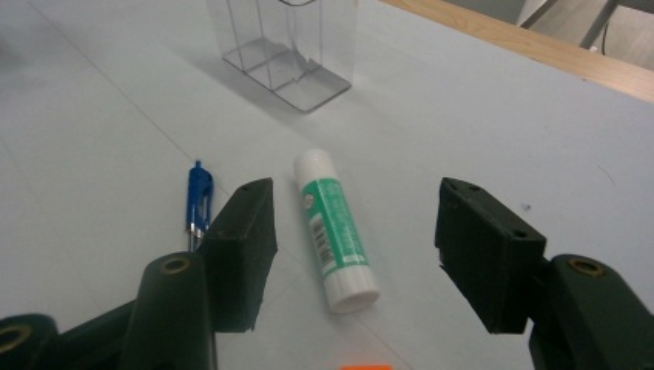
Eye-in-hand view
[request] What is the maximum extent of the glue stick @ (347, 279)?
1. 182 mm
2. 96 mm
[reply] 2
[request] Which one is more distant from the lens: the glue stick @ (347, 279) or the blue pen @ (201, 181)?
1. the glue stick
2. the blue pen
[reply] 2
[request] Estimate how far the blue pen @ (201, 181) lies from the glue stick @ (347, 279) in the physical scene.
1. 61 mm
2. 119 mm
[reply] 2
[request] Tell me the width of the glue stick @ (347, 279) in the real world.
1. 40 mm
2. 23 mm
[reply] 2
